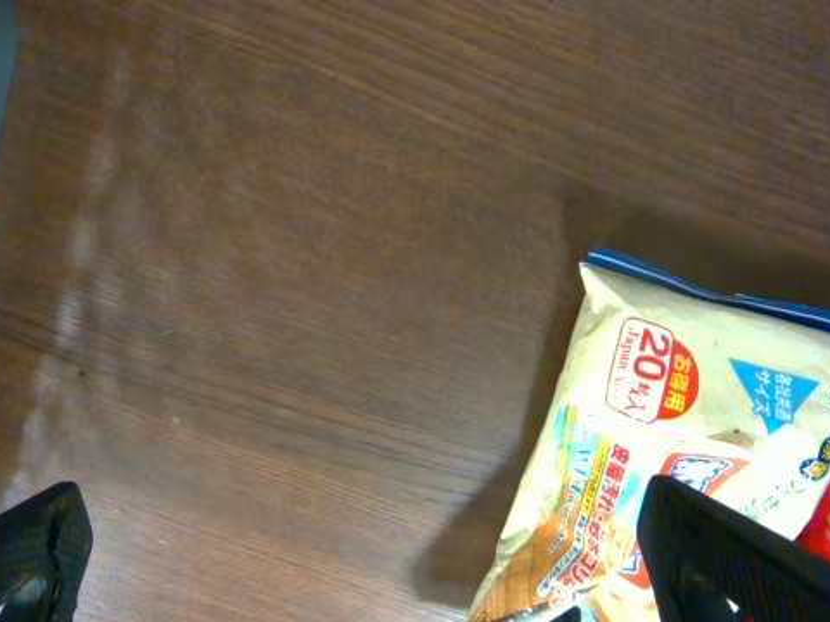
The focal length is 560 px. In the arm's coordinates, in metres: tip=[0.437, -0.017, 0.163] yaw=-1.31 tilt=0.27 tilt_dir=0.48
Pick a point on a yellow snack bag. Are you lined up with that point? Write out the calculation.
Yellow snack bag: at (718, 387)
Spot straight below the gripper: (387, 315)
Offset right in the picture ≈ 0.129 m
Offset up in the picture ≈ -0.017 m
Picture right, in the arm's axes = (cos(yaw), sin(yaw)) = (cos(-1.31), sin(-1.31)) = (0.258, -0.966)
Picture up, in the arm's axes = (-sin(yaw), cos(yaw)) = (0.966, 0.258)
Move = offset right × picture right + offset up × picture up = 0.129 × (0.258, -0.966) + (-0.017) × (0.966, 0.258) = (0.017, -0.129) m
Goal = tip + move = (0.437, -0.017) + (0.017, -0.129) = (0.454, -0.146) m
Length of the move = √(0.017² + (-0.129)²) = 0.130 m
Lined up (within 0.02 m)? 0.130 ≥ 0.02, so no
